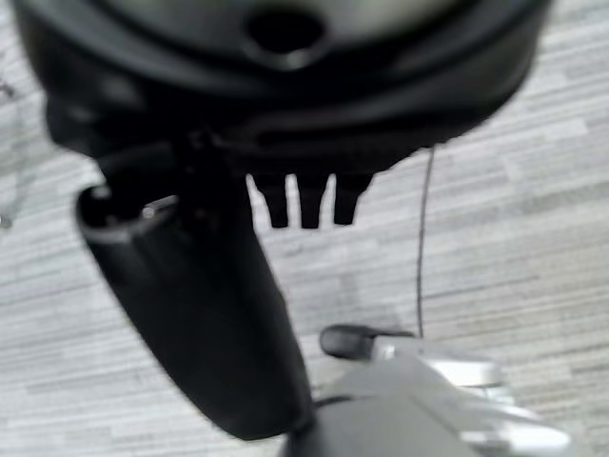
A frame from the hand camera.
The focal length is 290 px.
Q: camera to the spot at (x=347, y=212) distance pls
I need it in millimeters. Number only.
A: 133
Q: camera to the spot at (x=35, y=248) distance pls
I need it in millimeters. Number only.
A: 838
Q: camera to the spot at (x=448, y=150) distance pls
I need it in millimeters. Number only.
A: 620
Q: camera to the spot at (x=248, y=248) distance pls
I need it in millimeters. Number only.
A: 73
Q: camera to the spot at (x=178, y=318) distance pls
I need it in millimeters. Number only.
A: 70
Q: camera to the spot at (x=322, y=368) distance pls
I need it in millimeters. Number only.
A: 612
